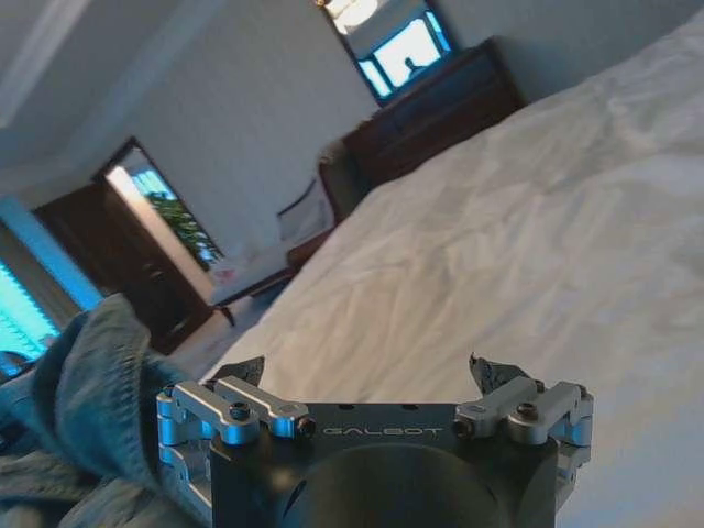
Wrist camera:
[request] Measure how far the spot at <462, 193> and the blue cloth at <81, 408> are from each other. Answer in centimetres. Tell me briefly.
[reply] The spot at <462, 193> and the blue cloth at <81, 408> are 83.0 centimetres apart.
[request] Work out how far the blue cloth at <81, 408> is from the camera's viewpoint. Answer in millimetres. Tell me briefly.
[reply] The estimated depth of the blue cloth at <81, 408> from the camera is 236 millimetres.
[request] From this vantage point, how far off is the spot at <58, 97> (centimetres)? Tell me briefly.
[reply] The spot at <58, 97> is at a depth of 355.7 centimetres.
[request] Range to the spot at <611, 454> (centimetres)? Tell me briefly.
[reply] From the lens, the spot at <611, 454> is about 26.4 centimetres away.
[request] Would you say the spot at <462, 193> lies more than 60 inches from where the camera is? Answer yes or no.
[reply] no
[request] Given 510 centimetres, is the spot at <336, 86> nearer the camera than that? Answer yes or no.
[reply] yes
